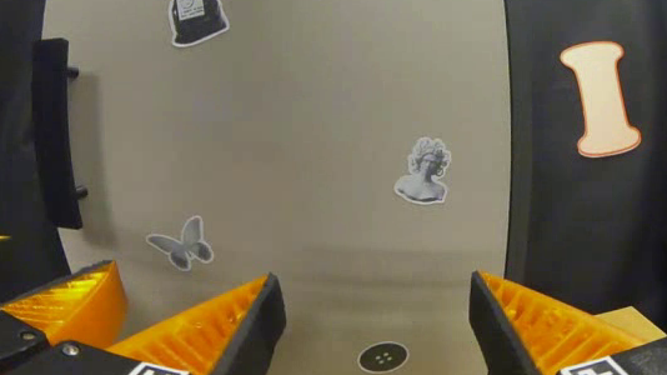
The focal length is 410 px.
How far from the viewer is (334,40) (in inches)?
9.15

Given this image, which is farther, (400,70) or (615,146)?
(615,146)

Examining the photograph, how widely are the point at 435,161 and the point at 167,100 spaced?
17.7 centimetres

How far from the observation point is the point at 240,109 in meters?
0.240

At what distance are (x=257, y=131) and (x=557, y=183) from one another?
73.4 centimetres

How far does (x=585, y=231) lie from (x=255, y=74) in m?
0.814

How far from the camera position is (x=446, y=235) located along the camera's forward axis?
0.848 ft

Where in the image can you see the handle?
[55, 135]

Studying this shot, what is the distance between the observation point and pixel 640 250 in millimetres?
731

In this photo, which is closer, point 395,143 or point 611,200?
point 395,143

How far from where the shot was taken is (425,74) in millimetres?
237

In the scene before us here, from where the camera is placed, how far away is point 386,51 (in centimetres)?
23.4

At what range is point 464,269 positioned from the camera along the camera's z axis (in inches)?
10.38

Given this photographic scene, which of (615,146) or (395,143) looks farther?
(615,146)

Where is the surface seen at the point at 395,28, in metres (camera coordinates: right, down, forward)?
(0.038, -0.113, 0.230)

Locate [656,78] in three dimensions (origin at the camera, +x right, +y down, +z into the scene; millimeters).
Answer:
(765, -246, 686)

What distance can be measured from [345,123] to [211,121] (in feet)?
0.277

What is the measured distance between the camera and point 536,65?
762 millimetres
